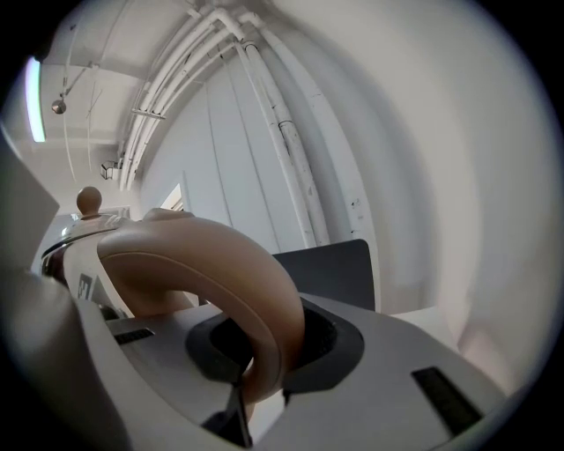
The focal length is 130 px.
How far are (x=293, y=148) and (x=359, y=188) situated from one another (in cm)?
32.1

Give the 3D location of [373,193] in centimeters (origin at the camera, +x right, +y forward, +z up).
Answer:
(39.8, 49.3, 14.7)

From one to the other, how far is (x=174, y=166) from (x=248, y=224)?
1.207 metres

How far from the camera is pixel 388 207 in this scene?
1.549 ft

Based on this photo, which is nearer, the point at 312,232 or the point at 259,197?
the point at 312,232

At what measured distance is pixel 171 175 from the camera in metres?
1.195

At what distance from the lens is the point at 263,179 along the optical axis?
2.319 ft

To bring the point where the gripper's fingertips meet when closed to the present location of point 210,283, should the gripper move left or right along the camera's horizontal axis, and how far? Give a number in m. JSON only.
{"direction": "left", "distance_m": 0.026}

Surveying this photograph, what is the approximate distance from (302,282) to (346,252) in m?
0.154

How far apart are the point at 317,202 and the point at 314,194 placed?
0.036 meters

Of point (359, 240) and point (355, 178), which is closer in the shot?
point (359, 240)

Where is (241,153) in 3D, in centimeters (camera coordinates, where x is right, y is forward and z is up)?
(-24.2, 74.7, 45.9)

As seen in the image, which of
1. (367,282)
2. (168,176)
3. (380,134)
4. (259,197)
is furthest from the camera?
(168,176)

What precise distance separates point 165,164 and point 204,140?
3.008 feet

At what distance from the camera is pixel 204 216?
0.976 metres

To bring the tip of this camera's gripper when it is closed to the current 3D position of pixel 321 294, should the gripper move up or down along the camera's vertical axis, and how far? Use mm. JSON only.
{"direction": "down", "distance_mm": 139}

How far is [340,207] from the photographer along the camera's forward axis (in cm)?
56.2

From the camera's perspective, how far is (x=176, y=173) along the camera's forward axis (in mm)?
1130

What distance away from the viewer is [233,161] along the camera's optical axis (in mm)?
781

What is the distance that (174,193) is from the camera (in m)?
1.210

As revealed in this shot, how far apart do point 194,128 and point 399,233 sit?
5.537 ft

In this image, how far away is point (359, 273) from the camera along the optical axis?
0.954 feet

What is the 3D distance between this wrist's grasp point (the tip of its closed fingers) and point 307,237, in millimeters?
433

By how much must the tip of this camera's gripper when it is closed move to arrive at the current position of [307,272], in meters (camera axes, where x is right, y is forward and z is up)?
(0.085, 0.250, -0.073)

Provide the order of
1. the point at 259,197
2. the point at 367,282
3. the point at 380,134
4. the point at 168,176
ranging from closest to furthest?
the point at 367,282 → the point at 380,134 → the point at 259,197 → the point at 168,176

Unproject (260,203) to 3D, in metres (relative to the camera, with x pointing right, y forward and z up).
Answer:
(-0.111, 0.737, 0.133)

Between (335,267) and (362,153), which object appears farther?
(362,153)
